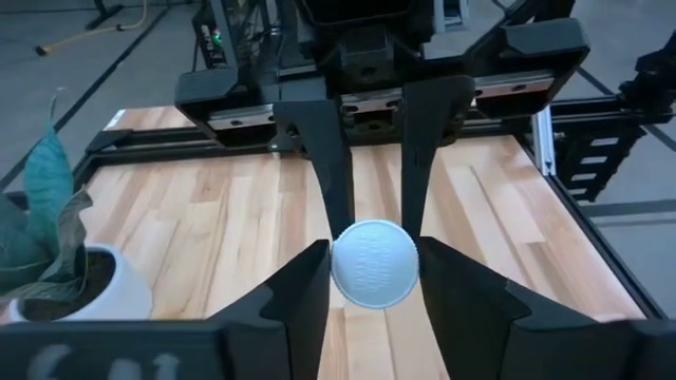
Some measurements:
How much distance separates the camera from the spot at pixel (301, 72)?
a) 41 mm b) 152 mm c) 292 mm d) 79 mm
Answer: b)
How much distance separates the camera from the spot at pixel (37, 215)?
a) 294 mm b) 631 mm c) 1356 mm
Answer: a)
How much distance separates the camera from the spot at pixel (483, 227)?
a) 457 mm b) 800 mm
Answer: a)
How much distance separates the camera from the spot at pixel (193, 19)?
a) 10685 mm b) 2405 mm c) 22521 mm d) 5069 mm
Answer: b)
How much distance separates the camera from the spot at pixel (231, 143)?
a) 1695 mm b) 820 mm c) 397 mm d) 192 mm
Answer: d)
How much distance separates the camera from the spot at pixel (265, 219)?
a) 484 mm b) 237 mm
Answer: a)
